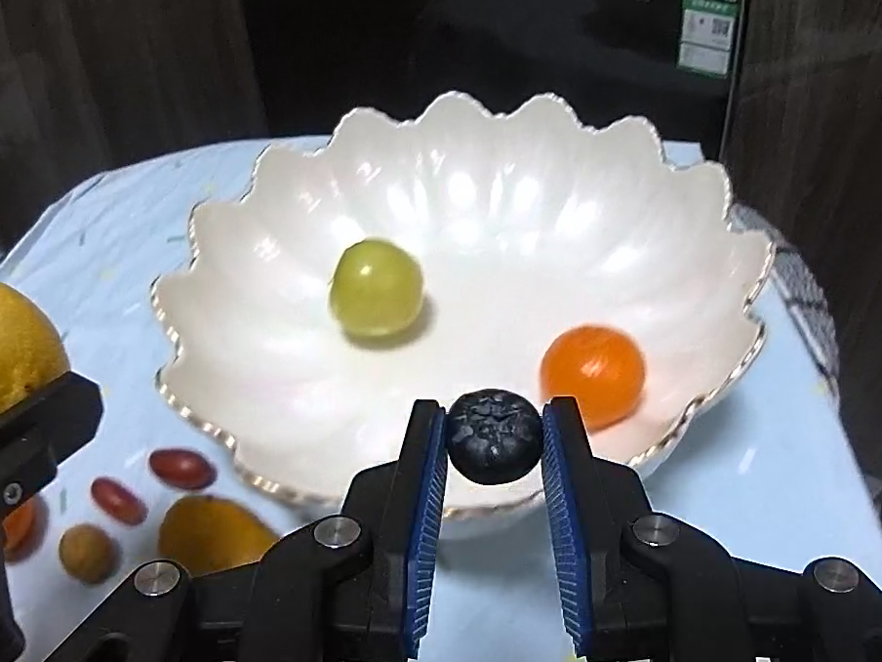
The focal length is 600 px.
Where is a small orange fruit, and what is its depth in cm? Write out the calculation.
Location: (593, 375)
Edge pixels: (553, 341), (639, 406)
Span in pixels = √((639 - 553)² + (406 - 341)²) = 108 px
Real span ≈ 4.5 cm
Depth = focal length × real span / span in pixels = 600 × 4.5 / 108 = 25.0 cm
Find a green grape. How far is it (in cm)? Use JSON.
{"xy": [377, 290], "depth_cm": 27.7}
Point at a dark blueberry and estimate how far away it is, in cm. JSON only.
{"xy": [496, 434], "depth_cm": 11.5}
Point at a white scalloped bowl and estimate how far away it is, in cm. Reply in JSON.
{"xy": [287, 309], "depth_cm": 31.2}
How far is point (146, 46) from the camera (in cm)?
61.2
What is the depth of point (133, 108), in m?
0.624
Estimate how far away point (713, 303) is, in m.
0.262
